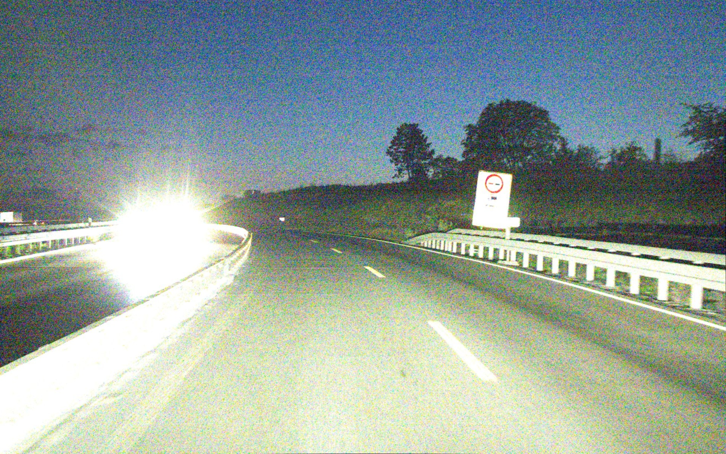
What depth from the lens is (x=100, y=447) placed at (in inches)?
330

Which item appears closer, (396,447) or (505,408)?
(396,447)

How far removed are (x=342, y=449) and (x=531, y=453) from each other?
4.04 feet

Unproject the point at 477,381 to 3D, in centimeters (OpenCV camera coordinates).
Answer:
(105, 142, 1163)

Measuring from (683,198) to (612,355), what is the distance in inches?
1536

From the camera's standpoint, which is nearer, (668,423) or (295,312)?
(668,423)

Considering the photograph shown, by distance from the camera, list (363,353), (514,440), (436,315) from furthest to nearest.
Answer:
(436,315), (363,353), (514,440)

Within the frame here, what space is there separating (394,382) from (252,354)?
8.75 ft

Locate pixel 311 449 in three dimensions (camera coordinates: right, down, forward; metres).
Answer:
(-0.32, 1.45, 8.33)

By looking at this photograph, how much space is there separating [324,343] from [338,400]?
442cm

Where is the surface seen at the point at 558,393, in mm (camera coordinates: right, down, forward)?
(1680, 1437, 10984)

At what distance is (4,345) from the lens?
14671 mm

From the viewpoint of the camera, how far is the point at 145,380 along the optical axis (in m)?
11.6

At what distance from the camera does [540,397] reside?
35.2 feet

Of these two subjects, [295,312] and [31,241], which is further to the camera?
[31,241]

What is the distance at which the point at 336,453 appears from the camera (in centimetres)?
821

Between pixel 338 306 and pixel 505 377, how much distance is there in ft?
28.0

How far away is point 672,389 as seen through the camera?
1127 centimetres

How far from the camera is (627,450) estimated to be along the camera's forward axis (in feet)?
27.5

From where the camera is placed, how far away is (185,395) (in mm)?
10777

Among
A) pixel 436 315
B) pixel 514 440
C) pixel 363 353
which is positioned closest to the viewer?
pixel 514 440

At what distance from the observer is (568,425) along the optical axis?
30.6ft

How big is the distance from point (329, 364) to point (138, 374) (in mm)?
1922
